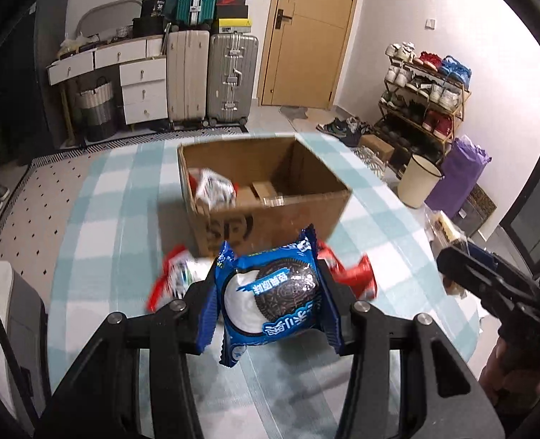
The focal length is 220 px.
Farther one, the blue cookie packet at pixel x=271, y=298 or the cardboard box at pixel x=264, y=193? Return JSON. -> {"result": "cardboard box"}
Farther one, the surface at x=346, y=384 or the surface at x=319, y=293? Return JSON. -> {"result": "surface at x=346, y=384"}
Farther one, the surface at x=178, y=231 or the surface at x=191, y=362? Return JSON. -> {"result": "surface at x=178, y=231"}
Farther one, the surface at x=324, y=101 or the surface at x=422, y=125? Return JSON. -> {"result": "surface at x=324, y=101"}
